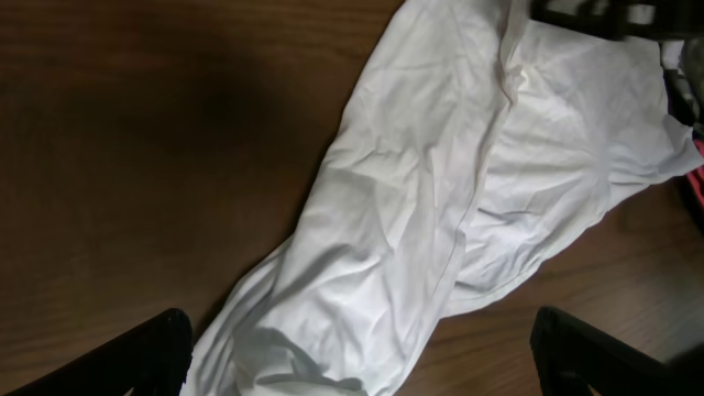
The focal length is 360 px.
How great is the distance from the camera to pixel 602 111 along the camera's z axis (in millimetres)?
402

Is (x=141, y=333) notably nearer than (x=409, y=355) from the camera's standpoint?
Yes

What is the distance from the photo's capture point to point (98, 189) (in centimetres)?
23.8

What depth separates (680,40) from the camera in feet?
0.800

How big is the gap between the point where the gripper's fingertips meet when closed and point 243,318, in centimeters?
18.5

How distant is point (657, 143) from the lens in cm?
41.4

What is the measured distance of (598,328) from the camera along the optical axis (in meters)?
0.359

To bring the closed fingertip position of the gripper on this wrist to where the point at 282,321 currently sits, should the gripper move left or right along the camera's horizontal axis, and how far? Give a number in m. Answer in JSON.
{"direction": "left", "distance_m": 0.053}

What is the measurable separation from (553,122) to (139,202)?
0.391 metres

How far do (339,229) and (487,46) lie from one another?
246mm

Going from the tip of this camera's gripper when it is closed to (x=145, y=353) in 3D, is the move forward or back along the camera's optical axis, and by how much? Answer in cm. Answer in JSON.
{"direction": "back", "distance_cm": 2.0}

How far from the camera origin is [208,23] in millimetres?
278

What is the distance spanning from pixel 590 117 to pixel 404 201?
254 millimetres

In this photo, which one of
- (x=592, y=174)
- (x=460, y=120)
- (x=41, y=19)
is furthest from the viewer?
(x=592, y=174)

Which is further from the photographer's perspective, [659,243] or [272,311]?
[659,243]

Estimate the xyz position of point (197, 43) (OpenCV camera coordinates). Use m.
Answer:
(-0.122, -0.120, 0.273)

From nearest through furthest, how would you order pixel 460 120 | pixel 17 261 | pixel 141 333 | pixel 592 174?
pixel 141 333 → pixel 17 261 → pixel 460 120 → pixel 592 174

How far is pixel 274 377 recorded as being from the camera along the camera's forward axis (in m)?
0.255

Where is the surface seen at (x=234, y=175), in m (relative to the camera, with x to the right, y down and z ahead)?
(-0.090, -0.017, 0.268)

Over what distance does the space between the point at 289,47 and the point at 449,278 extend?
0.781ft

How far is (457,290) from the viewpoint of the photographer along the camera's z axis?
310mm

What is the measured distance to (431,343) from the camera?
11.68 inches

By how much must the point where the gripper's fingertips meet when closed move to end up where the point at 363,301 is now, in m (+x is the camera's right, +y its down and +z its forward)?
(0.007, 0.048, 0.187)

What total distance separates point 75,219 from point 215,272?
3.73 inches

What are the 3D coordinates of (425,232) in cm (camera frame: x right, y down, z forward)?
(6.0, 2.9, 30.9)

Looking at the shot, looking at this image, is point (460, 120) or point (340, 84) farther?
point (460, 120)

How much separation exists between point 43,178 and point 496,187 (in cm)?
35.5
